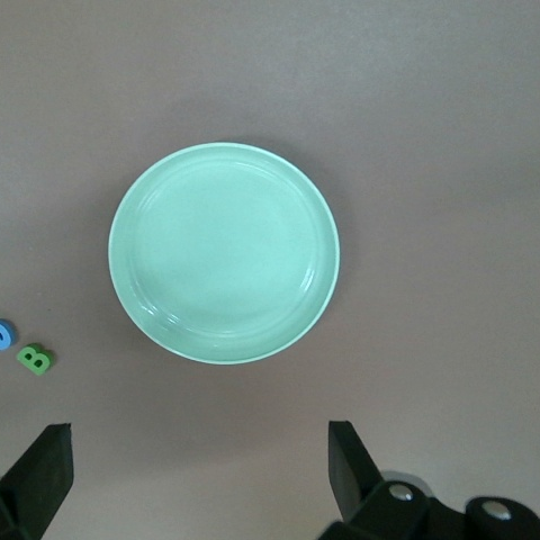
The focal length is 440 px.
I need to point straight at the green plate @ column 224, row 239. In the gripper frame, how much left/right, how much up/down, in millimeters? Go 9 millimeters to the right and 62 millimeters up.
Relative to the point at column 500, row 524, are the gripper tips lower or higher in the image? In the image, the gripper tips appear higher than the point at column 500, row 524.
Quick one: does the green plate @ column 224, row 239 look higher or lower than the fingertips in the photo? In the photo, the green plate @ column 224, row 239 appears higher than the fingertips.
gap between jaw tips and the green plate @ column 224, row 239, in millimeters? About 244 millimeters from the green plate @ column 224, row 239.
